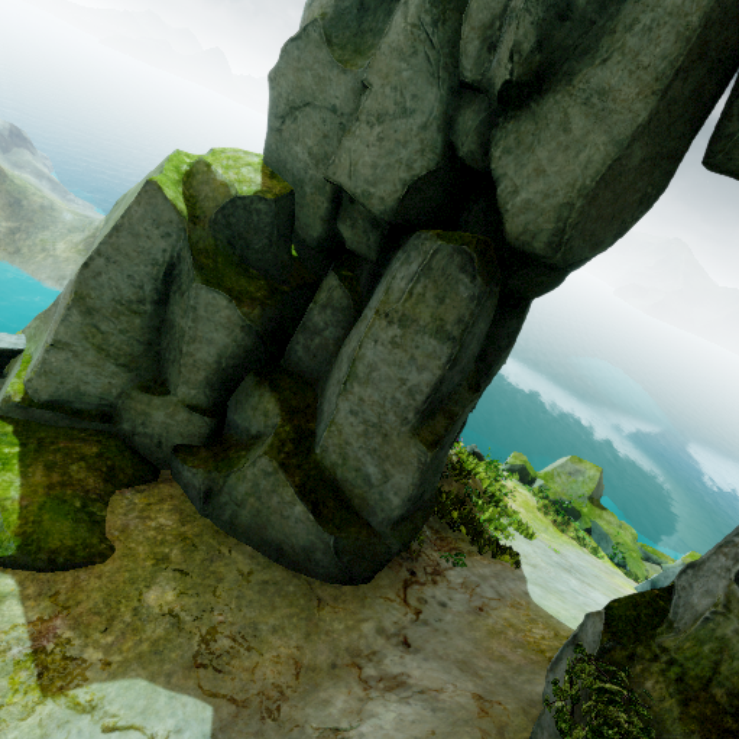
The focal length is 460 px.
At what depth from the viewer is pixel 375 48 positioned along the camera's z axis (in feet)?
27.1

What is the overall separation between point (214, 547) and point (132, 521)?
61.4 inches

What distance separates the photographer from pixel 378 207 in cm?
871

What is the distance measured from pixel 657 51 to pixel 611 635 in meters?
6.88

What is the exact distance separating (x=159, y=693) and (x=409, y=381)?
239 inches

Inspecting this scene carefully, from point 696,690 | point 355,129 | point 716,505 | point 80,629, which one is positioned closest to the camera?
point 696,690

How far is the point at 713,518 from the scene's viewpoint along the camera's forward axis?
2545 inches

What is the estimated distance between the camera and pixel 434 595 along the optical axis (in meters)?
9.20

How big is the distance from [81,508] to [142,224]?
17.5 feet

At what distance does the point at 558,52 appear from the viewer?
21.0ft

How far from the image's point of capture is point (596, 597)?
11090mm

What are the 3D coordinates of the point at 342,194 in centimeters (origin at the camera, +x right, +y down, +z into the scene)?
(-56, -367, 988)

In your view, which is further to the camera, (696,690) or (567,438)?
(567,438)

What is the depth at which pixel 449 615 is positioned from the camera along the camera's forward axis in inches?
341

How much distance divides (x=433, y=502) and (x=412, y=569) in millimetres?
1494

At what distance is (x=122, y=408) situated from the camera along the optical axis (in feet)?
33.6

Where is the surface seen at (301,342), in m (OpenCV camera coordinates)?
(-1.51, -0.60, 10.53)

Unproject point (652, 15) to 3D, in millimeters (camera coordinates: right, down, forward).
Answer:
(3519, -4373, 5700)

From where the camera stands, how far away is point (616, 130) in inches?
246

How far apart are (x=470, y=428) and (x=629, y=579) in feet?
113

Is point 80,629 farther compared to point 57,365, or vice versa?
point 57,365

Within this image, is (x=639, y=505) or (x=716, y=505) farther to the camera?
(x=716, y=505)

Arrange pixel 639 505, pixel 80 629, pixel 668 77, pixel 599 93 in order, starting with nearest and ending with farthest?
pixel 668 77 < pixel 599 93 < pixel 80 629 < pixel 639 505
